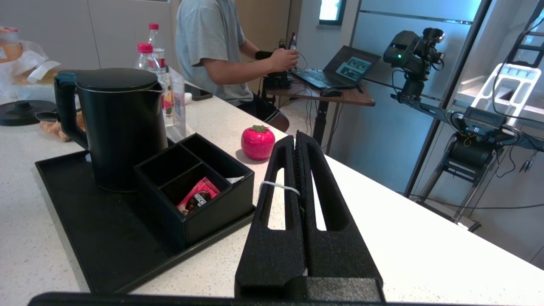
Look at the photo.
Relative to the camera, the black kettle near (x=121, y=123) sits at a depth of 42.2 centimeters.
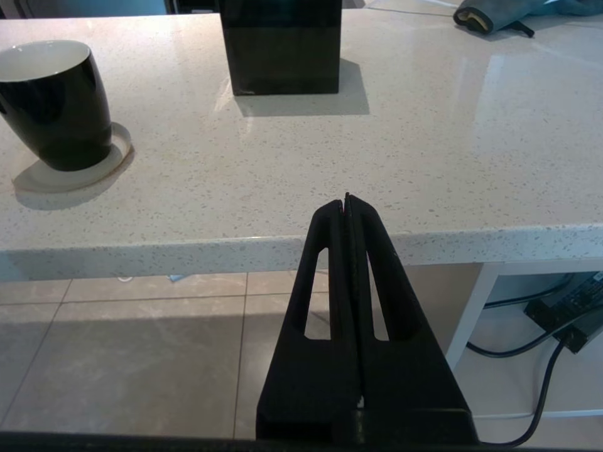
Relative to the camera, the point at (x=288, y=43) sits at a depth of 44.0 centimeters.
